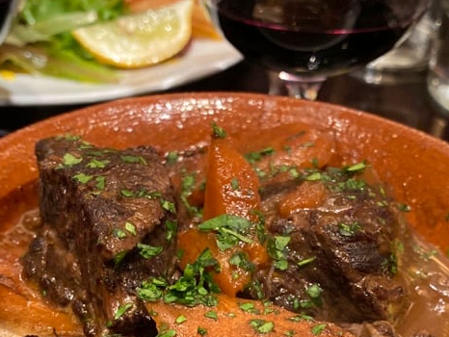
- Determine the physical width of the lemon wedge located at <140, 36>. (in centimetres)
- Somewhere near 2.6 cm.
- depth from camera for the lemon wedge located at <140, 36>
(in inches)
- Roughly 20.3 in.
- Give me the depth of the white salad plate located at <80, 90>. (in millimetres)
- That's 459 mm.
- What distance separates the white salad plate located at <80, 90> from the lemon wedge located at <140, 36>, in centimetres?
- My estimate is 7.0 cm.
